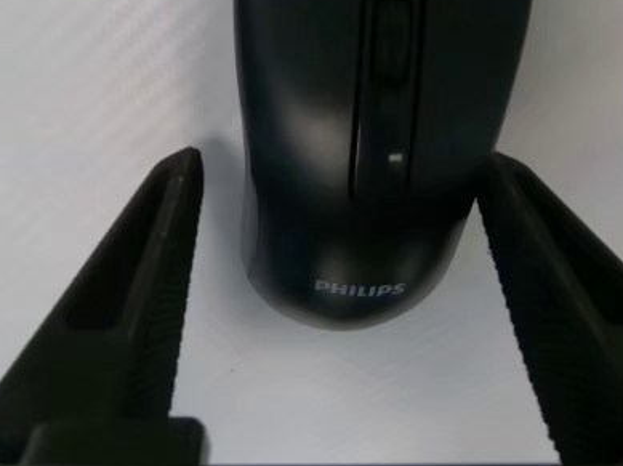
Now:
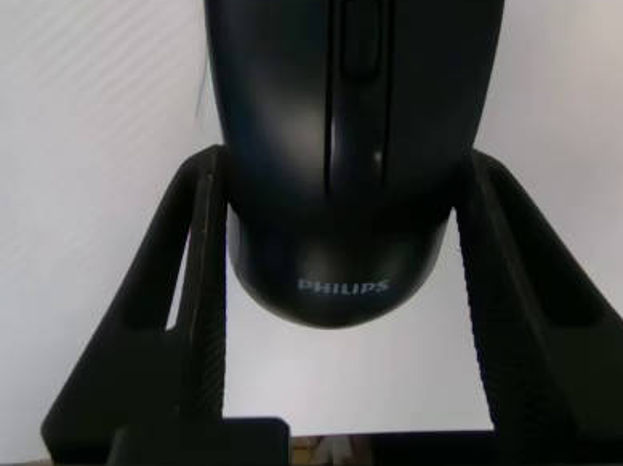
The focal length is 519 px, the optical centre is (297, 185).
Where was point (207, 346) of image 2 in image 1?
on the gripper
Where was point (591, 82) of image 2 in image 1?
out of view
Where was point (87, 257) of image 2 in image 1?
hidden
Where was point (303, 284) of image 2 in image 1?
on the gripper
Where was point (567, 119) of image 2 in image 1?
out of view
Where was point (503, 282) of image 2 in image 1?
on the gripper
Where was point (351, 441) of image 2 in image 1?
out of view
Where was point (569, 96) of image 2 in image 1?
out of view
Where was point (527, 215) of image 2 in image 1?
on the gripper
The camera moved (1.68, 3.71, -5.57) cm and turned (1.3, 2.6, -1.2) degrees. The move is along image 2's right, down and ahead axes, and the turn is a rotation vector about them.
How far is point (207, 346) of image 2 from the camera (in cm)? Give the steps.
Same point in image 1: it moves with the camera, so can't triangulate
Depth ~ 8.2 cm
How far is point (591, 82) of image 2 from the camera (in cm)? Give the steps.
Same point in image 1: out of view, so can't triangulate
Depth ~ 20.6 cm
